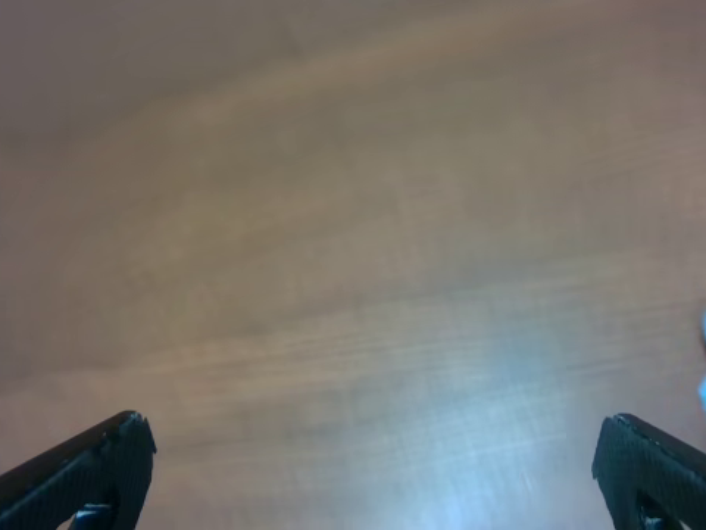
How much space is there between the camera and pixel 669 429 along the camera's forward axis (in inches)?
10.54

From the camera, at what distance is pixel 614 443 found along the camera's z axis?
8.8cm

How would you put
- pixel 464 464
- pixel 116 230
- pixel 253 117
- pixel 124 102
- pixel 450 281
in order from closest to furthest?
1. pixel 464 464
2. pixel 450 281
3. pixel 116 230
4. pixel 253 117
5. pixel 124 102

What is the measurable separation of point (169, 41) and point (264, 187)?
239 mm

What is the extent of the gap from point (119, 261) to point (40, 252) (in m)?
0.117

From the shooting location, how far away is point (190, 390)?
14.94 inches

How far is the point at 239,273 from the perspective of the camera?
1.412ft

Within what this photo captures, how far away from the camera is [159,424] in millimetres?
372

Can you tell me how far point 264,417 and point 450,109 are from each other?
329 mm

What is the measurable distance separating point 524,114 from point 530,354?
0.768 ft

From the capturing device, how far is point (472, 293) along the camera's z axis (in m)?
0.352

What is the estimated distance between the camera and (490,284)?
0.351m

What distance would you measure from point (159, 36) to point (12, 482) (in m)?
0.601

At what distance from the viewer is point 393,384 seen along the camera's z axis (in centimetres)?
33.2

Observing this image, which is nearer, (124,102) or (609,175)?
(609,175)

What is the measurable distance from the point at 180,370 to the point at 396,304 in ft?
0.603

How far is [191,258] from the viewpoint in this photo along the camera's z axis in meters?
0.457

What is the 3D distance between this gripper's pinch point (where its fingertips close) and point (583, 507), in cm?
23.2

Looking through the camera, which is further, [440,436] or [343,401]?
[343,401]

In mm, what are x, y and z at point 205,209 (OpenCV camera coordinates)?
(-149, -56, 489)

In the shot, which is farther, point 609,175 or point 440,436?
point 609,175

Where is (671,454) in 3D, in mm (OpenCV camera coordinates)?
(49, 29, 71)

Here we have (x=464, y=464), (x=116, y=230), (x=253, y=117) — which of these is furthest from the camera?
(x=253, y=117)

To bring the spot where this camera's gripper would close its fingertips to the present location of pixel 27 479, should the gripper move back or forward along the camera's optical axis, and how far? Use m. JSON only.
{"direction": "back", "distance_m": 0.028}

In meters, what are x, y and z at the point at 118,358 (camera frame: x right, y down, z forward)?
(-0.202, 0.081, 0.419)

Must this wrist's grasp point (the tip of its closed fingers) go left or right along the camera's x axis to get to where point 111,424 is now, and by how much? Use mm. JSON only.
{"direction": "left", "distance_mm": 46}

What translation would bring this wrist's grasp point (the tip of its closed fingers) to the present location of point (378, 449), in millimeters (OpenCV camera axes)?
(13, 86, 217)
